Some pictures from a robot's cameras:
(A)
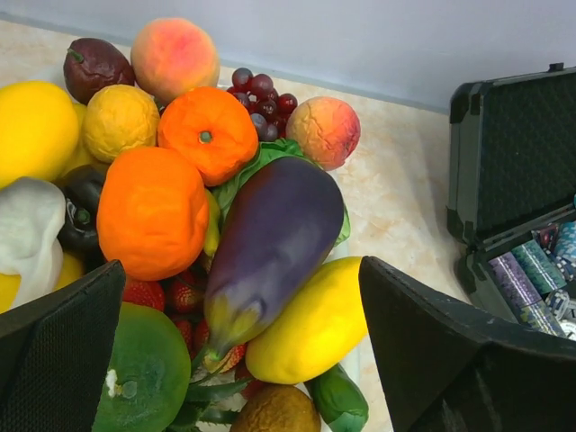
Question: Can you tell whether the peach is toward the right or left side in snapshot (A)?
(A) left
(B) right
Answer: (A)

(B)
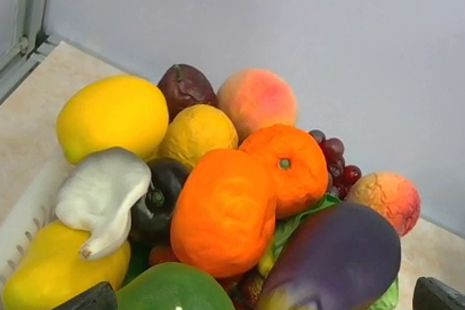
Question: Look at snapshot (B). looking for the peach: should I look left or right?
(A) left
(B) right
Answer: (B)

